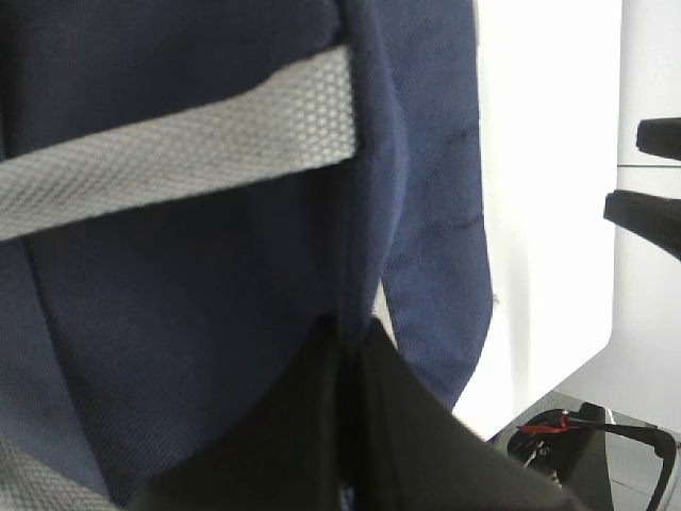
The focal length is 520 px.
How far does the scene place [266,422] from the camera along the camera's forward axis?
7.4 centimetres

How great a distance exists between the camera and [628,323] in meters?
0.824

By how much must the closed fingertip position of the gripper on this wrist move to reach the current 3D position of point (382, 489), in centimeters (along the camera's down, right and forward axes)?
(-0.4, 0.2, -6.2)

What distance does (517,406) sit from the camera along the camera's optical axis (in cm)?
60.9

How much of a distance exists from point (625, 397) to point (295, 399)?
3.050 feet

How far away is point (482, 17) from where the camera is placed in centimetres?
50.7

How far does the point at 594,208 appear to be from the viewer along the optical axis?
703 mm

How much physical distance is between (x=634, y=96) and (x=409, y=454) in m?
0.836

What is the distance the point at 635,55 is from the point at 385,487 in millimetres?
846

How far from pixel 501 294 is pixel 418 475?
536 millimetres

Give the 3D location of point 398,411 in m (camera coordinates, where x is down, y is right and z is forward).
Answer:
(0.026, 0.009, 0.079)

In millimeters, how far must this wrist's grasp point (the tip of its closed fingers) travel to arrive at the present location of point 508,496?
67

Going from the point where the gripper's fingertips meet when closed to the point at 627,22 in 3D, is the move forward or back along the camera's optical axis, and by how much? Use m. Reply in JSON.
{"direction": "forward", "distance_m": 0.616}

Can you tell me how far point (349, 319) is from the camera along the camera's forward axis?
0.361ft

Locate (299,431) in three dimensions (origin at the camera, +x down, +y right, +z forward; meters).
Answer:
(0.026, -0.006, 0.071)

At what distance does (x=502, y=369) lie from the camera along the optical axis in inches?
22.98

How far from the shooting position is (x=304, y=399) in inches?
3.20

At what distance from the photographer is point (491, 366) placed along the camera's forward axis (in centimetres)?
56.7

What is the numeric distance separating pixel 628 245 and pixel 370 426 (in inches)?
32.88

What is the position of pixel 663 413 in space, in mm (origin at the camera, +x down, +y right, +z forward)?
(271, 499, 816)

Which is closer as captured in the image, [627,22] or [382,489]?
[382,489]
